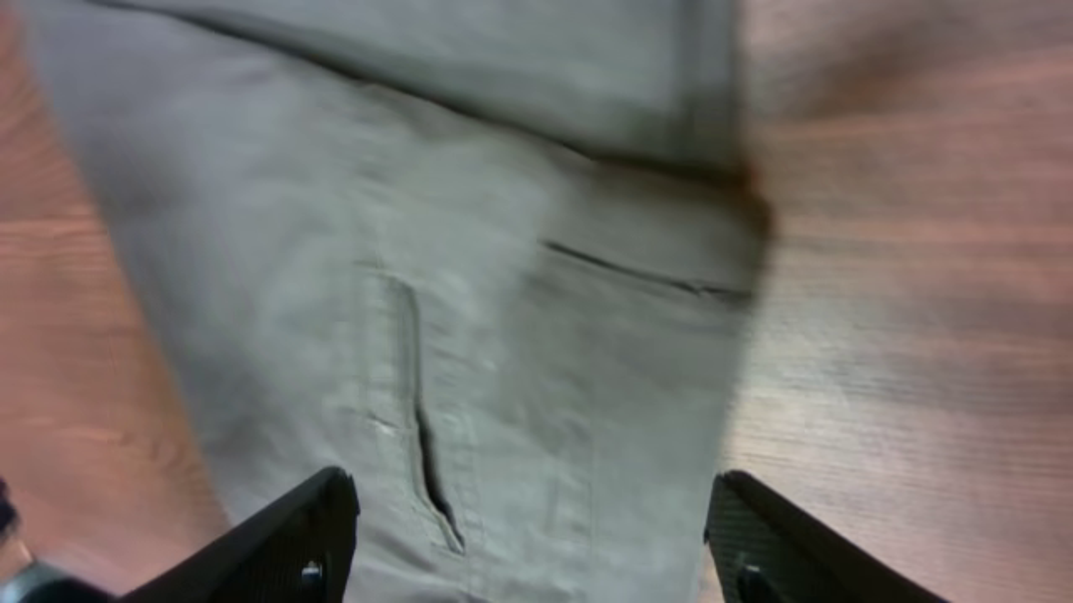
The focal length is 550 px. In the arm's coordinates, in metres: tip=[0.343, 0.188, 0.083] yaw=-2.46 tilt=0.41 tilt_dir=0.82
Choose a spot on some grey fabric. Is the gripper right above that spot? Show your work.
Grey fabric: pixel (542, 324)
Going straight down, the gripper lands at: (644, 295)
Error right in the image: about -0.032 m
Error up in the image: about -0.018 m
Image right, in the arm's axes = (cos(yaw), sin(yaw)) = (cos(-2.46), sin(-2.46)) = (-0.777, -0.630)
Image up, in the arm's axes = (-sin(yaw), cos(yaw)) = (0.630, -0.777)
Move = error right * image right + error up * image up = -0.032 * (-0.777, -0.630) + (-0.018) * (0.630, -0.777) = (0.014, 0.034) m
Target = tip + move = (0.343, 0.188) + (0.014, 0.034) = (0.357, 0.222) m
Length of the move = sqrt(0.014^2 + 0.034^2) = 0.037 m
Lined up (within 0.02 m)? 0.037 >= 0.02, so no
